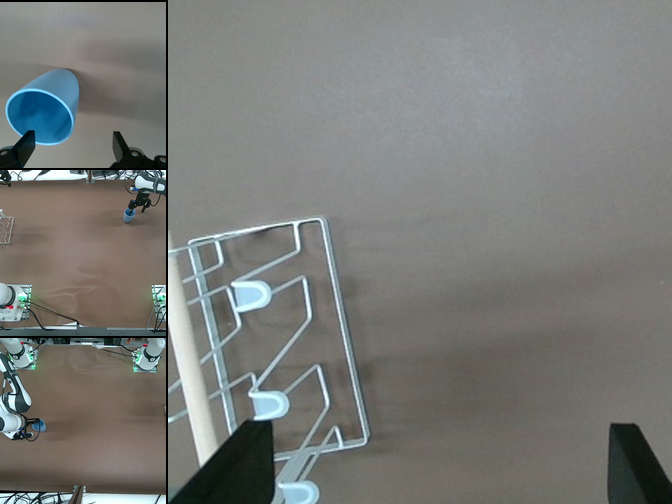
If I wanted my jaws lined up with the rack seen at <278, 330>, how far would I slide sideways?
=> 18.4 centimetres to the left
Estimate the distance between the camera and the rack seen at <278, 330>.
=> 54.3 centimetres
